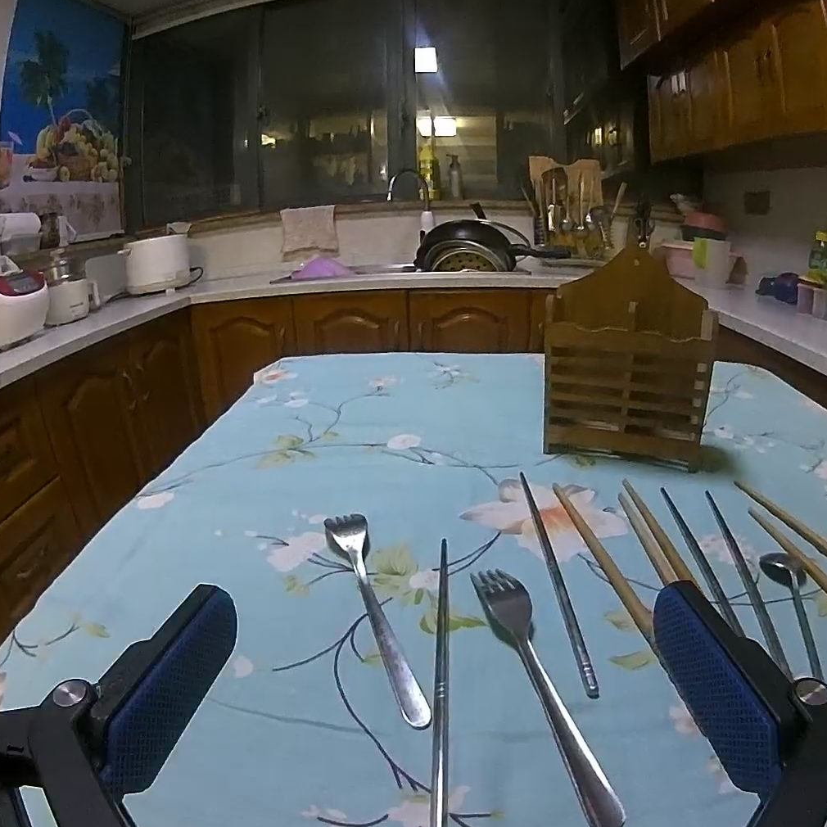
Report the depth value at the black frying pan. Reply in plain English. It's roughly 57.6 inches from the lens.
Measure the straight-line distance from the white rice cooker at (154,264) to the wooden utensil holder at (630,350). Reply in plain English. Straight line: 68.9 inches.
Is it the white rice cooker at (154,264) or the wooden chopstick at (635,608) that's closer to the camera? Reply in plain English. The wooden chopstick is closer to the camera.
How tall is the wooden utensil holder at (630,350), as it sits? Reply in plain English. I'd say 6.1 inches.
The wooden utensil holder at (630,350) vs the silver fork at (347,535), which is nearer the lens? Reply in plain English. Going with the silver fork.
